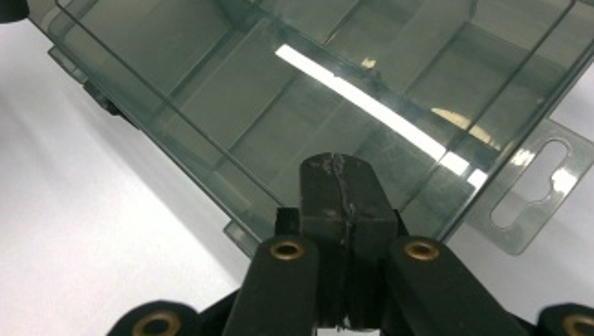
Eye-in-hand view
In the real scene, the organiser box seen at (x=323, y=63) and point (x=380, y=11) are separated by sixty-six millimetres, point to point.
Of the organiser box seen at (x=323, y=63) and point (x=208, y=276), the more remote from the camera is point (x=208, y=276).
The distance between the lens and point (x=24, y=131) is two hundred twenty-nine millimetres.
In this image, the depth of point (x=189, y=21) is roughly one hundred eighty-five millimetres.
